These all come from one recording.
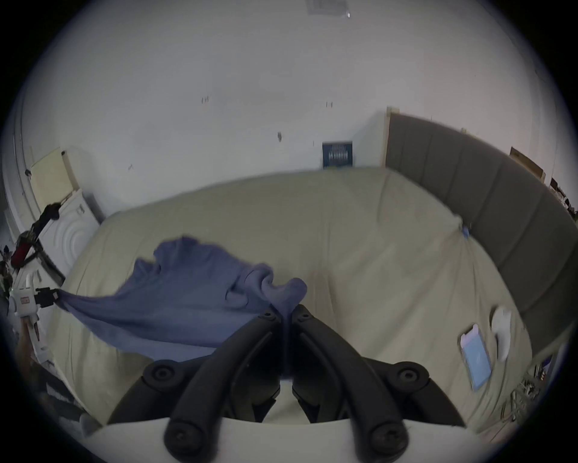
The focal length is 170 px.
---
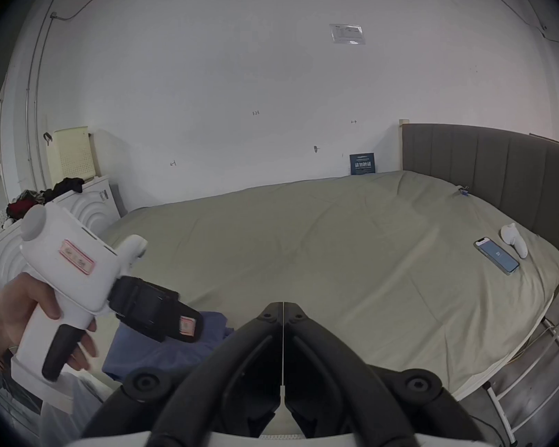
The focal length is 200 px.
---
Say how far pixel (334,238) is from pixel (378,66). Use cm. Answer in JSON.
{"result_cm": 124.2}

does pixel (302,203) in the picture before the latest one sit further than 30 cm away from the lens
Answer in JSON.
{"result": true}

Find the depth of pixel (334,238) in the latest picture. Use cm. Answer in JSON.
{"result_cm": 51.5}

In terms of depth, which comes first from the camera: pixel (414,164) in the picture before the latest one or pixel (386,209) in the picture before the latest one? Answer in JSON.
{"result": "pixel (386,209) in the picture before the latest one"}

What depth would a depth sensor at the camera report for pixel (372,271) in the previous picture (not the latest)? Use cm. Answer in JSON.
{"result_cm": 33.6}

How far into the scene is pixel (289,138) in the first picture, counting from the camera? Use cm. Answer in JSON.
{"result_cm": 77.1}

